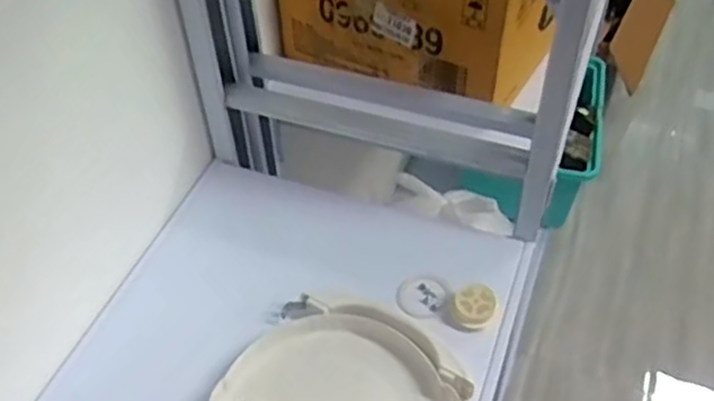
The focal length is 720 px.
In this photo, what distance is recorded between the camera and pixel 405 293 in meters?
0.77

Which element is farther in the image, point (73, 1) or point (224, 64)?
point (224, 64)

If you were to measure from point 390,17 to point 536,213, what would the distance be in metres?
0.30

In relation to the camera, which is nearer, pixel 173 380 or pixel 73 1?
pixel 73 1

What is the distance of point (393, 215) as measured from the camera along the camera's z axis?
86.1 centimetres

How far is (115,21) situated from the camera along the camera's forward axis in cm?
73.2

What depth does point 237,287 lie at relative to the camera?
0.85 m

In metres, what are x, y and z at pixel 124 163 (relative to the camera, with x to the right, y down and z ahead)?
(-0.254, -0.040, 0.790)

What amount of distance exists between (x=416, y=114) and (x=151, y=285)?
354mm

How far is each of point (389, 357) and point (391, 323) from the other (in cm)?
3.4

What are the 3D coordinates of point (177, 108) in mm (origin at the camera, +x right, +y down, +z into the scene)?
(-206, -105, 832)

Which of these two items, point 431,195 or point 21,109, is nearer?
point 21,109

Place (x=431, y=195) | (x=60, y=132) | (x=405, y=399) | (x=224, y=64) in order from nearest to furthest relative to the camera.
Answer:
(x=405, y=399)
(x=60, y=132)
(x=224, y=64)
(x=431, y=195)

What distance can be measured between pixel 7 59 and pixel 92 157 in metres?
0.13

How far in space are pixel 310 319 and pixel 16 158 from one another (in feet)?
1.12

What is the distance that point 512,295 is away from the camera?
76.1cm

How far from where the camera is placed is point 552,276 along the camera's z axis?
2.02 metres

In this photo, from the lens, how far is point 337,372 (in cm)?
70.0

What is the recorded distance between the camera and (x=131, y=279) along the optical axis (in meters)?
0.80

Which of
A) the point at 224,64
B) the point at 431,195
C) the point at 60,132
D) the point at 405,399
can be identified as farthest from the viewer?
the point at 431,195

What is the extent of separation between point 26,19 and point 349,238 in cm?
42.0

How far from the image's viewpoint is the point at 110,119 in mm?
771

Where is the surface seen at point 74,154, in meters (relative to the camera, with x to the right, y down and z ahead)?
(-0.298, -0.048, 0.764)
